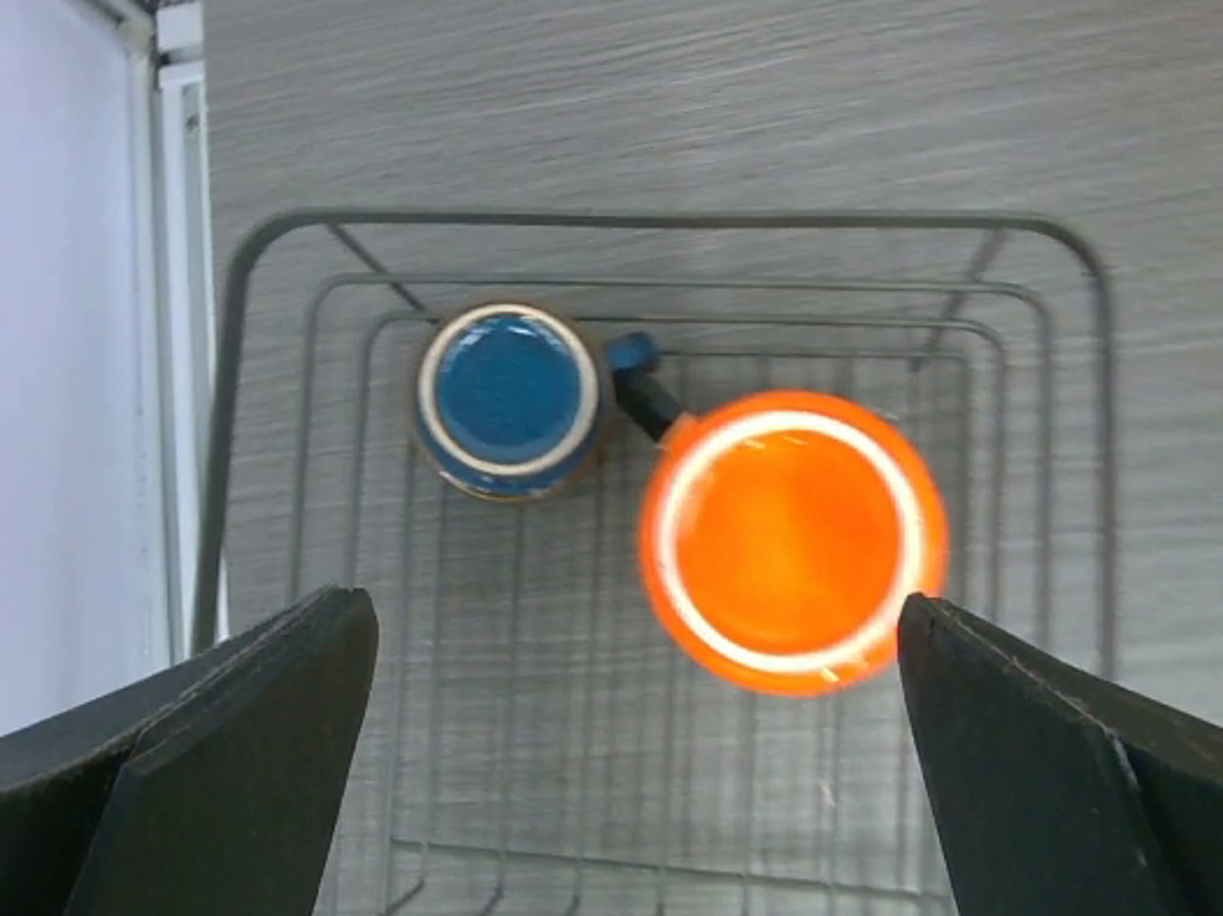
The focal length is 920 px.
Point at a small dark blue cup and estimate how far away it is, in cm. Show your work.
Location: (510, 396)
Opposite edges: (415, 378), (605, 425)
Span in pixels = sqrt((605 - 415)^2 + (425 - 378)^2) = 196 px
True span ≈ 5.6 cm
Distance from the camera = focal length * true span / span in pixels = 920 * 5.6 / 196 = 26.3 cm
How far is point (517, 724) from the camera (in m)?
0.361
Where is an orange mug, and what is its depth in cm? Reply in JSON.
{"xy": [791, 542], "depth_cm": 24.4}
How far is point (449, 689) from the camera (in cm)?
36.7
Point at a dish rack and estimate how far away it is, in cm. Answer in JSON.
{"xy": [680, 222], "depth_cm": 36.6}
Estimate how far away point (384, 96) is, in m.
0.390
